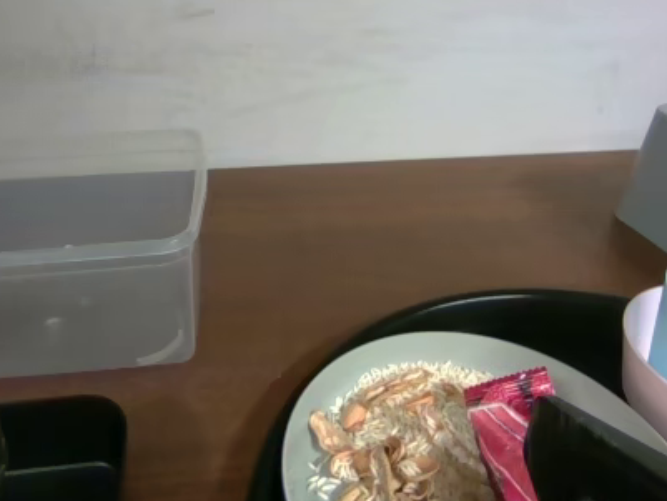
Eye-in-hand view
Measured in 3D, the distance from point (x=639, y=122) to the plate at pixel (x=403, y=352) is 500 millimetres.
Measured in 3D, the distance from point (x=338, y=17) to point (x=596, y=178) is 323 millimetres.
Measured in 3D, the distance from point (x=428, y=125) to point (x=662, y=490) is 586 millimetres.
Measured in 3D, the distance from point (x=484, y=318) to point (x=506, y=10) is 360 millimetres.
